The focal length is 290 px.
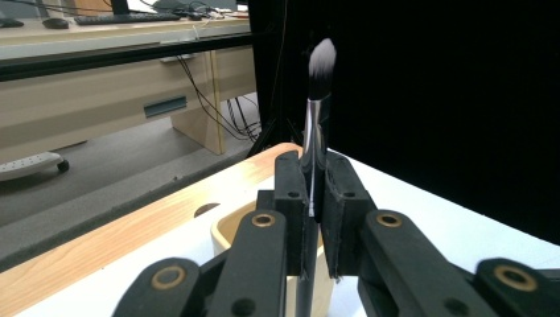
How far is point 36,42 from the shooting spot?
0.970 meters

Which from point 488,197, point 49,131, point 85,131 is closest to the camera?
point 488,197

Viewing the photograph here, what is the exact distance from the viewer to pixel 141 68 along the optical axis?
1250 mm

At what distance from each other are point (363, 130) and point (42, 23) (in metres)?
1.311

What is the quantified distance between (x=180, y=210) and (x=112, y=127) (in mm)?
1072

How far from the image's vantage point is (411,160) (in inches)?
40.34

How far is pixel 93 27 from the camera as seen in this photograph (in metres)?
1.176

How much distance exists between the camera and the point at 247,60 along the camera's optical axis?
1616 mm

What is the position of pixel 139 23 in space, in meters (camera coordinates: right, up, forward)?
(-0.648, 0.623, 1.306)

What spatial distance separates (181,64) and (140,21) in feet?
0.846

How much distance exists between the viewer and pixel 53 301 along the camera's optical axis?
281 millimetres

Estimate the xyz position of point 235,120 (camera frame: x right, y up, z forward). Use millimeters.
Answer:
(-294, 249, 1886)

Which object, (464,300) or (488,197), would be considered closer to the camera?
(464,300)

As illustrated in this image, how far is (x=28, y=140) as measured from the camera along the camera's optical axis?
3.565ft

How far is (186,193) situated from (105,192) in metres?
1.236

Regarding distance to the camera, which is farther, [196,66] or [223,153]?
[223,153]

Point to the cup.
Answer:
(227, 231)

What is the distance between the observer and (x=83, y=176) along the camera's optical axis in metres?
1.558

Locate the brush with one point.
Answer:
[317,132]
